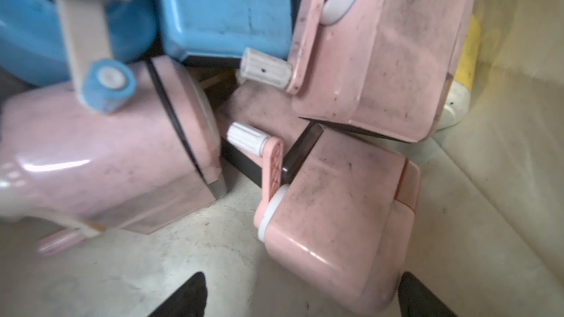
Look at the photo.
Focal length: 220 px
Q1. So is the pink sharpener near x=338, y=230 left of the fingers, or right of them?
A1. right

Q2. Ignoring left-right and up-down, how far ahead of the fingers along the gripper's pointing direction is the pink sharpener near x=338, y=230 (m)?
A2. 0.01 m

